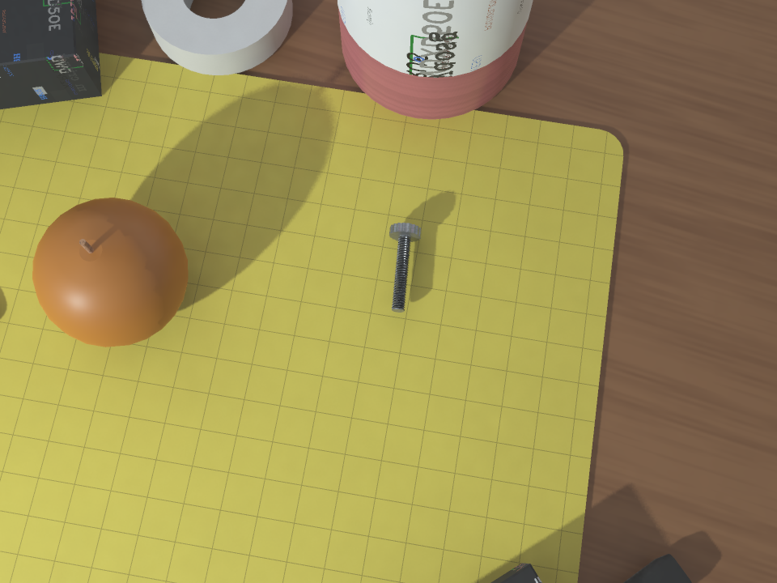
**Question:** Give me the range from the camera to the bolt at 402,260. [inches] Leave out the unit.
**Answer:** 16.1

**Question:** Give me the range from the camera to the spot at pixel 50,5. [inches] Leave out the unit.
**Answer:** 16.2

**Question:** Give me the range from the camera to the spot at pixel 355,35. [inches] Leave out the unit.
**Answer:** 15.7

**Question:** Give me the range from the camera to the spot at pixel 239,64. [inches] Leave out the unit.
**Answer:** 17.3

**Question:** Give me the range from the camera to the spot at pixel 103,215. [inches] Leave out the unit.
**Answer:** 14.5

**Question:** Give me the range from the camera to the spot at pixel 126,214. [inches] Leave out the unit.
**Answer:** 14.6

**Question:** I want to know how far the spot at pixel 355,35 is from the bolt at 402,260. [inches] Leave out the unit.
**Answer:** 3.9

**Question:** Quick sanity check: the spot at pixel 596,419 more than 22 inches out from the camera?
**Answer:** no

